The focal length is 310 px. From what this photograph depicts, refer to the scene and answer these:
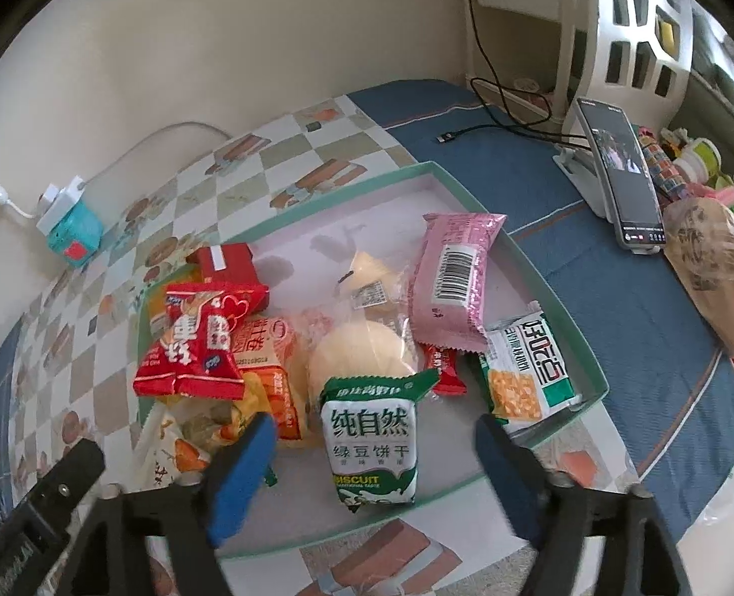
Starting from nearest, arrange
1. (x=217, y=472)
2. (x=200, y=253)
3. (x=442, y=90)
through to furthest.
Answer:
1. (x=217, y=472)
2. (x=200, y=253)
3. (x=442, y=90)

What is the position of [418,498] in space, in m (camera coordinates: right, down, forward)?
(0.029, 0.113, 0.147)

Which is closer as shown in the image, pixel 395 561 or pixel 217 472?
pixel 217 472

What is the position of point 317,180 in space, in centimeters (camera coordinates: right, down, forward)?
(-5.3, -12.7, 31.1)

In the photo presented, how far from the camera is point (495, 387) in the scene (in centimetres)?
14.8

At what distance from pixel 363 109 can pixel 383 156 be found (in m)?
0.150

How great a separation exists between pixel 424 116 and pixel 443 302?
0.320 meters

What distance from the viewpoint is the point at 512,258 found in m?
0.202

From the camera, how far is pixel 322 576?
0.127m

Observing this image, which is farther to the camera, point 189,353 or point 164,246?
point 164,246

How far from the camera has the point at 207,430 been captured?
164 mm

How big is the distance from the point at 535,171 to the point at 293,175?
0.266 meters

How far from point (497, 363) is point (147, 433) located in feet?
0.713

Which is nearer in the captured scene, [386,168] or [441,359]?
[441,359]

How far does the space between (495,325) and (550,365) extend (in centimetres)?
4.7

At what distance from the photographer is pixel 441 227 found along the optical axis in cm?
19.6

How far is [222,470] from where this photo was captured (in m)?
0.068

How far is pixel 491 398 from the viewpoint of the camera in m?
0.150

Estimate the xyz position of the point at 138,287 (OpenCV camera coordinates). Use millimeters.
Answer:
(-262, -19, 284)

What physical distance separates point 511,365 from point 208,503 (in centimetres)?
15.6

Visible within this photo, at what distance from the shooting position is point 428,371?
134 mm

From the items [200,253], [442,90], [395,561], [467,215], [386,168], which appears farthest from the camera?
[442,90]

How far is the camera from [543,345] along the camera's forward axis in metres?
0.157
